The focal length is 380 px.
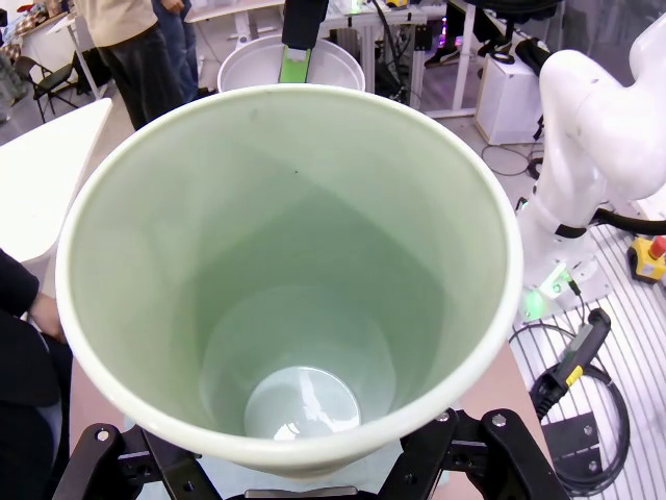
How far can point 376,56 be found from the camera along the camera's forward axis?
2047 millimetres

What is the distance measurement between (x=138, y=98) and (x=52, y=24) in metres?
2.11

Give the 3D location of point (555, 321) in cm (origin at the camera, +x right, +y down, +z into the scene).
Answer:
(41.4, 11.4, 58.9)

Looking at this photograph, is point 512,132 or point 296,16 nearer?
point 296,16

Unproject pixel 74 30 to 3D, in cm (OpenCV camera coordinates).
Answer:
(-208.0, -188.2, 221.2)

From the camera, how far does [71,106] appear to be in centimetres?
273.8

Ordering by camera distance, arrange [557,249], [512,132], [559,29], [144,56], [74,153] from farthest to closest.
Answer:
[559,29] > [512,132] > [144,56] > [74,153] > [557,249]

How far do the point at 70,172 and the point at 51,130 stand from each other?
11.97 inches

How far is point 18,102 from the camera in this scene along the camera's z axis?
9.537 feet

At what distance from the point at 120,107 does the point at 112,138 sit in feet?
1.50

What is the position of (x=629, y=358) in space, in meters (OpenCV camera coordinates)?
(0.573, 0.190, 0.529)

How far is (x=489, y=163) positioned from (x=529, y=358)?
5.381ft

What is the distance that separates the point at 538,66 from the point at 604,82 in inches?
63.51

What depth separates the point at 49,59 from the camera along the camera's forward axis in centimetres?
251.0

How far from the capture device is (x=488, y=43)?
2139 mm

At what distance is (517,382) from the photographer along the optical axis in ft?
1.33

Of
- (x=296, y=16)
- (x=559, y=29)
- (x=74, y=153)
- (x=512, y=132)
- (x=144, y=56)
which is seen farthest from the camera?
(x=559, y=29)

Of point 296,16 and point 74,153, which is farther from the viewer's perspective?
point 74,153

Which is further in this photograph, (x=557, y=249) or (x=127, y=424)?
(x=557, y=249)

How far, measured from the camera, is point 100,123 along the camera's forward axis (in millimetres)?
849

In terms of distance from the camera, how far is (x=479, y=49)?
218.4 centimetres

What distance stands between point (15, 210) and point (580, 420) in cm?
124.8

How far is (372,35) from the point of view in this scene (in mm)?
1610
